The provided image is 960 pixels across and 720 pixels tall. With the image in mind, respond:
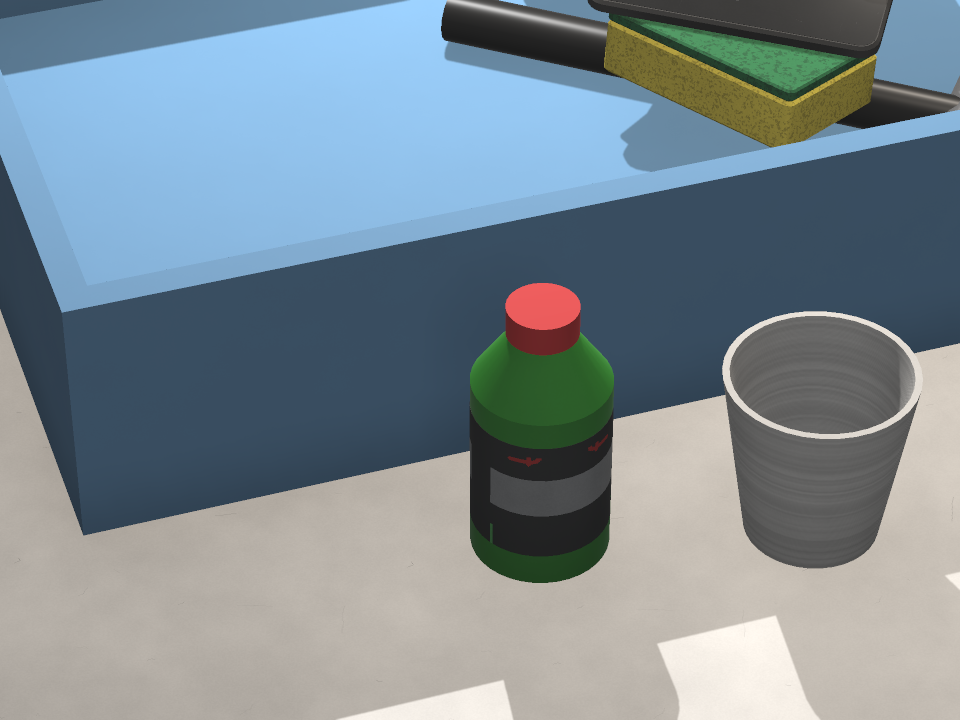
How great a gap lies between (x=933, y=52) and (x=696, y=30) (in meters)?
0.153

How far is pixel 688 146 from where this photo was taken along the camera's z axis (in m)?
1.689

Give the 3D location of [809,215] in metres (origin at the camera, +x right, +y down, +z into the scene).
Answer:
(0.140, -0.062, 1.501)

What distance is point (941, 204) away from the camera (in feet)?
4.994

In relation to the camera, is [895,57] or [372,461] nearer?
[372,461]

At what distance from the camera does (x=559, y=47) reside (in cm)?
172.4

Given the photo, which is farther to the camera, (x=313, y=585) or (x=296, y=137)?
(x=296, y=137)

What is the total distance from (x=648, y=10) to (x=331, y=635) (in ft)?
1.259

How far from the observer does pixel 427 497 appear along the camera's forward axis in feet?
4.915

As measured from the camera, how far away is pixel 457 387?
149.7cm

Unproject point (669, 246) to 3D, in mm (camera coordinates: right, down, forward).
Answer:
(80, -48, 1486)

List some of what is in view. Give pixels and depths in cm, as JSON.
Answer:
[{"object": "sponge", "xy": [740, 78], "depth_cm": 163.3}, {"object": "cup", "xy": [819, 392], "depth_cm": 148.2}]

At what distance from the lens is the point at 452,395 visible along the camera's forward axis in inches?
58.99

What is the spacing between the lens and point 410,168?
167.5 centimetres

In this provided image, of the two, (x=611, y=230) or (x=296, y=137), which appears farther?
(x=296, y=137)

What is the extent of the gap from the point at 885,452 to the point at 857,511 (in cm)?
3.3

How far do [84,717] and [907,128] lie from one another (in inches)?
16.85

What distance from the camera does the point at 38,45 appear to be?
1.755 metres
